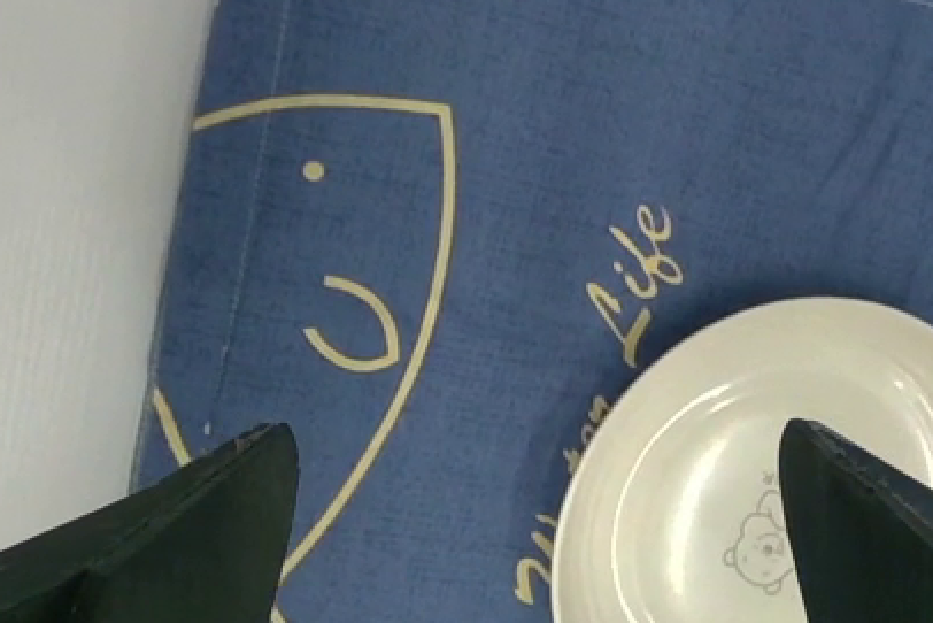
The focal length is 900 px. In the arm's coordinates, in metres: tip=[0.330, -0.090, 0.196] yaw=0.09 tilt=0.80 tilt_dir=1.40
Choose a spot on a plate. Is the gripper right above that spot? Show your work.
Plate: pixel (702, 559)
Spot straight below the gripper: (414, 333)
Offset right in the image ≈ 0.111 m
Offset up in the image ≈ -0.093 m
Image right, in the arm's axes = (cos(yaw), sin(yaw)) = (cos(0.09), sin(0.09)) = (0.996, 0.090)
Image up, in the arm's axes = (-sin(yaw), cos(yaw)) = (-0.090, 0.996)
Move = offset right × image right + offset up × image up = 0.111 × (0.996, 0.090) + (-0.093) × (-0.090, 0.996) = (0.119, -0.083) m
Goal = tip + move = (0.330, -0.090) + (0.119, -0.083) = (0.449, -0.173) m
Distance to move = √(0.119² + (-0.083)²) = 0.145 m
Lined up (within 0.02 m)? 0.145 ≥ 0.02, so no
